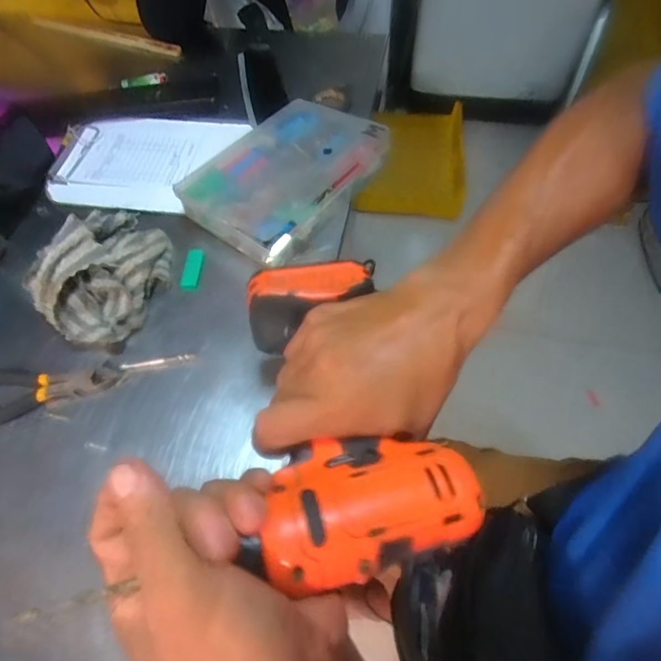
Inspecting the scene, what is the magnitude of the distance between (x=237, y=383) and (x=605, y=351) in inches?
52.46

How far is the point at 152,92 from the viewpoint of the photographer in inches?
22.19

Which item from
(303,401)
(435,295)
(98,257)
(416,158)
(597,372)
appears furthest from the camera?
(416,158)

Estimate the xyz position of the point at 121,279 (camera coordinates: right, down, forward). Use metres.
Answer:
(-0.188, -0.046, 0.392)

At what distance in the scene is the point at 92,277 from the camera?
384 millimetres

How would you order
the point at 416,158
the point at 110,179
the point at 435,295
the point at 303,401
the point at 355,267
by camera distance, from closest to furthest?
the point at 303,401, the point at 435,295, the point at 355,267, the point at 110,179, the point at 416,158

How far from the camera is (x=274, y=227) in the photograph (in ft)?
1.30

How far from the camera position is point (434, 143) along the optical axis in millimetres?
1616

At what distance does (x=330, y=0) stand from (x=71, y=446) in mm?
1166

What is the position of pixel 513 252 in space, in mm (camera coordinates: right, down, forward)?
(107, -46, 256)

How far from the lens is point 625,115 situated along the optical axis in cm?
27.7

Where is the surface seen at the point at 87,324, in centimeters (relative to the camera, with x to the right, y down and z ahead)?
(-21.2, -0.5, 38.1)

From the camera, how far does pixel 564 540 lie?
1.239 ft

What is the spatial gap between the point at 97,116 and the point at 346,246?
97.8 centimetres

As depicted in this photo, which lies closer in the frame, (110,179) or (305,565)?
(305,565)

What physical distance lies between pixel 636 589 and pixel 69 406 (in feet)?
1.37

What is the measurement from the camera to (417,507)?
0.20 m

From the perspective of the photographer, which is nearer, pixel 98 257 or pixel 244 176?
pixel 98 257

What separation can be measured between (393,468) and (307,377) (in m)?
0.06

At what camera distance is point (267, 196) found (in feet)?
1.36

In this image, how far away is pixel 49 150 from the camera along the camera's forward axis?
1.614ft

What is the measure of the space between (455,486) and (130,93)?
61.0 cm

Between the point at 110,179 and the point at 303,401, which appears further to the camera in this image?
the point at 110,179
